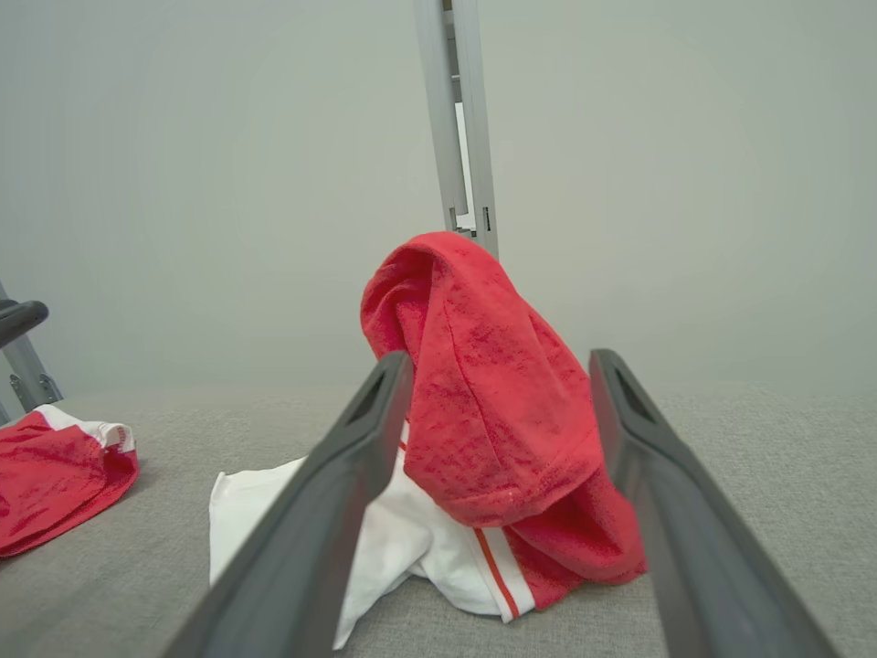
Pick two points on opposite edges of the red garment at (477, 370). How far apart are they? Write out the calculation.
Physical size: about 19.3 cm
Endpoints: (431, 233), (556, 600)
Apparent size = sqrt((556 - 431)^2 + (600 - 233)^2) = 388 px
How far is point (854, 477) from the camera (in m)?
0.29
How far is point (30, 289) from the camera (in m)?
0.89
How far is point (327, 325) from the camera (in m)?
0.81
